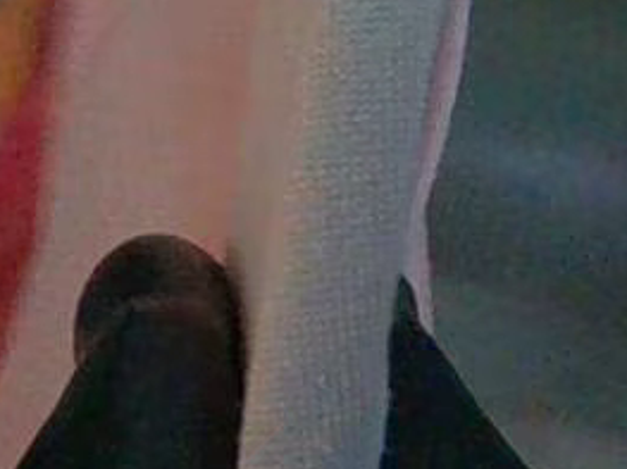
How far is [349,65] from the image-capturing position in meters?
0.06

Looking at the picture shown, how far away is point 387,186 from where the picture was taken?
0.06m

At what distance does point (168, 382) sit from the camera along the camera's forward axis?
0.215ft

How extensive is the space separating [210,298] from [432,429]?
0.070 ft

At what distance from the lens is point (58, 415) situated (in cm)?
6.8

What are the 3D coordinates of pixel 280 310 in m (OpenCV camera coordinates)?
(-0.002, 0.005, 0.062)

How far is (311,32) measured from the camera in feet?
0.21

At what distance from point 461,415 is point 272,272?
18 millimetres

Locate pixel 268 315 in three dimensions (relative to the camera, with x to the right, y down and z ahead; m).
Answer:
(-0.003, 0.005, 0.062)

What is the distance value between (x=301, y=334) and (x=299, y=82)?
1.7 cm

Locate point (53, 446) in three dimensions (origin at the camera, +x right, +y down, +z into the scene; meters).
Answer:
(-0.018, 0.015, 0.064)

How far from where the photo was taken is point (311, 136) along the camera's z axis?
0.206ft

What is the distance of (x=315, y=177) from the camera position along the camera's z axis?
0.204ft

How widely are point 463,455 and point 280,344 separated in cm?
1.5

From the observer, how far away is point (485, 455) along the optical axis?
0.07 meters

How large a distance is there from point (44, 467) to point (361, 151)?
3.0cm

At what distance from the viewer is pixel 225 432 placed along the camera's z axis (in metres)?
0.06
